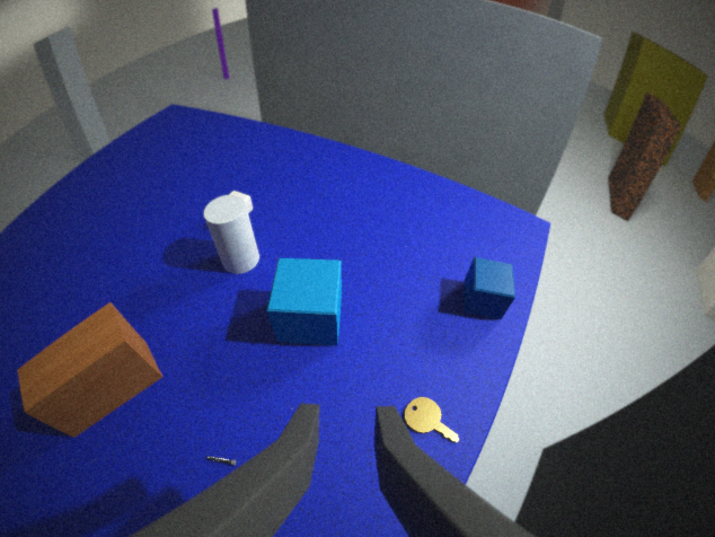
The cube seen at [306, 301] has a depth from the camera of twenty-four centimetres.
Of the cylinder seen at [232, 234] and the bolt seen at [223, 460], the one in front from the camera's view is the bolt.
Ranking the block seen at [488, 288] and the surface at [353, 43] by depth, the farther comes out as the surface at [353, 43].
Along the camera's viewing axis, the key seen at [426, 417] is twenty-three centimetres out.
